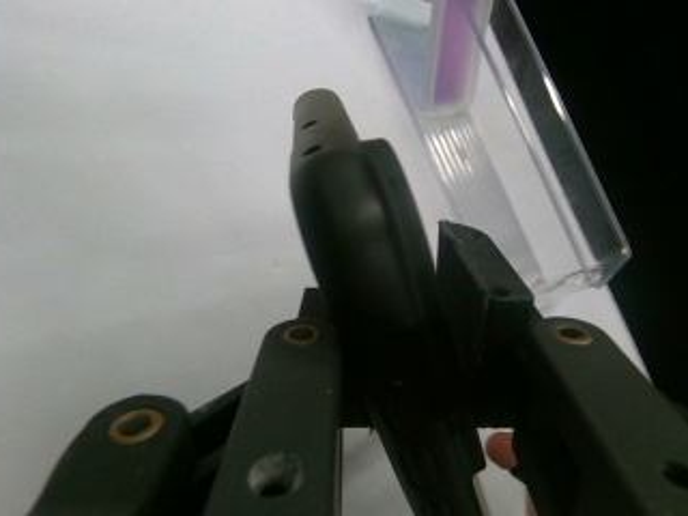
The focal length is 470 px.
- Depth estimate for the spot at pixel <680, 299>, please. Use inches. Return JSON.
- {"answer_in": 22.6}
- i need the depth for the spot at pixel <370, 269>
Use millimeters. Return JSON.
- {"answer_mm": 77}
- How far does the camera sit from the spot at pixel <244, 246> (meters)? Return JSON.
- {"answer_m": 0.221}
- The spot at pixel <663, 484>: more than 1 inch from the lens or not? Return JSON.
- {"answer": true}
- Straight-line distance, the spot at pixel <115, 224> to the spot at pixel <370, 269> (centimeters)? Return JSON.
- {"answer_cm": 14.5}
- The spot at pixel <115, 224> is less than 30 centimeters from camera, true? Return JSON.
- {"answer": true}
